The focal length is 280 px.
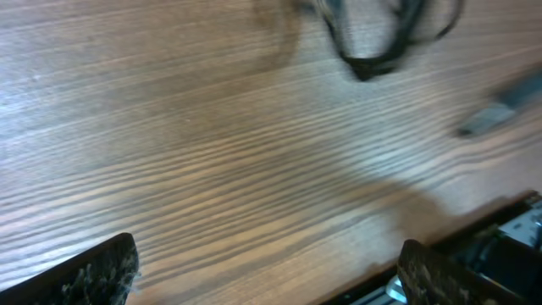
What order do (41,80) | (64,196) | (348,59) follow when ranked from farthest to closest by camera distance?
(348,59) > (64,196) > (41,80)

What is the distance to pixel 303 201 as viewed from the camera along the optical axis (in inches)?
11.15

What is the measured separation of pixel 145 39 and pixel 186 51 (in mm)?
30

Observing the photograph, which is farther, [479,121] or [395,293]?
[479,121]

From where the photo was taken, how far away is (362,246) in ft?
1.076

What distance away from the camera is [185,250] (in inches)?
9.85

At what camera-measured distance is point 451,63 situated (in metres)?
0.312

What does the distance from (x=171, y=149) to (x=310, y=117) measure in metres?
0.130

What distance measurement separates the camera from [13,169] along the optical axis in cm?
19.2

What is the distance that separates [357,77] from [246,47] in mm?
116

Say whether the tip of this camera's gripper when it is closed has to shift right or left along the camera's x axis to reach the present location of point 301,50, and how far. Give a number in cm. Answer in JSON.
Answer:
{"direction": "right", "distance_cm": 2.8}

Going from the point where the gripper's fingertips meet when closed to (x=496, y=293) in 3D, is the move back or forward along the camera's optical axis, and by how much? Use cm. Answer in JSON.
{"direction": "back", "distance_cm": 3.6}

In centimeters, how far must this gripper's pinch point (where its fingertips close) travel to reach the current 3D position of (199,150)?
15.6

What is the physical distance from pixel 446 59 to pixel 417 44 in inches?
1.92

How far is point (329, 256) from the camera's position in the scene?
0.313m

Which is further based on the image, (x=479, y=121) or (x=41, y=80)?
(x=479, y=121)

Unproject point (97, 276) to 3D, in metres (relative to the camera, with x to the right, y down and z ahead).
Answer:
(-0.048, 0.034, 0.074)

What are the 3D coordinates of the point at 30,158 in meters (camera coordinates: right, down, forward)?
(-0.172, 0.004, 0.193)

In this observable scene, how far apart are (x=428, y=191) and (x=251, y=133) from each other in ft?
0.808

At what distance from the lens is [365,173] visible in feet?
0.996

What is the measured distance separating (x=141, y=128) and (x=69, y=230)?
9.8cm

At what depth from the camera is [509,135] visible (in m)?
0.379

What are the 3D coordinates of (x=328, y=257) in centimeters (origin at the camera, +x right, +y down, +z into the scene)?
(6.4, 11.8, 31.2)

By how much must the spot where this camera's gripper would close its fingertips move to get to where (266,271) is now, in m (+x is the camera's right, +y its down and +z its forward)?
(-0.005, 0.090, 0.191)

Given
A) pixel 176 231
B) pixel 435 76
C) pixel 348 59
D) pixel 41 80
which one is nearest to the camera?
pixel 41 80

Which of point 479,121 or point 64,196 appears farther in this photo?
point 479,121

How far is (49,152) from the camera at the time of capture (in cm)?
19.7
